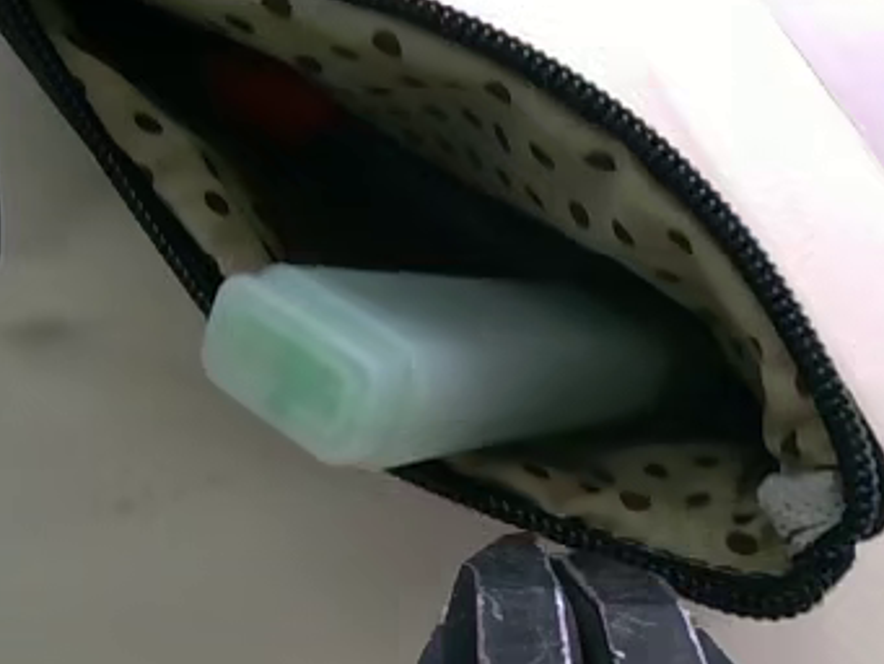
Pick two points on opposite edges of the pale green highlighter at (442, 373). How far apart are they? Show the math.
Real span ≈ 2.4 cm
Opposite edges: (437, 456), (449, 278)
Span in the image = sqrt((449 - 437)^2 + (456 - 278)^2) = 178 px
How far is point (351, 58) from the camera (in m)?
0.126
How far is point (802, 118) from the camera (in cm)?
28.0
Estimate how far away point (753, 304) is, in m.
0.115
